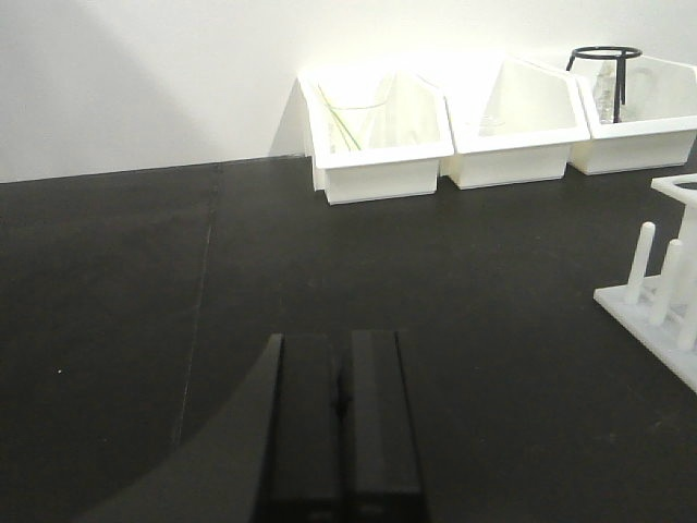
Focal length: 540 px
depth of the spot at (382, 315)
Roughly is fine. It's about 44 centimeters away.
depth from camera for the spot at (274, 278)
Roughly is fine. Depth: 50 centimeters.
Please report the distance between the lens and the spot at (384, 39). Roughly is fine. The depth is 76 centimeters.
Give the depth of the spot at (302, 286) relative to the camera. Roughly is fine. I'd estimate 48 centimeters.
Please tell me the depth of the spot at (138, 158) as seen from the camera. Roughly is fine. Roughly 79 centimeters.
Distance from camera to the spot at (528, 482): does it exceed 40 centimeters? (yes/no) no
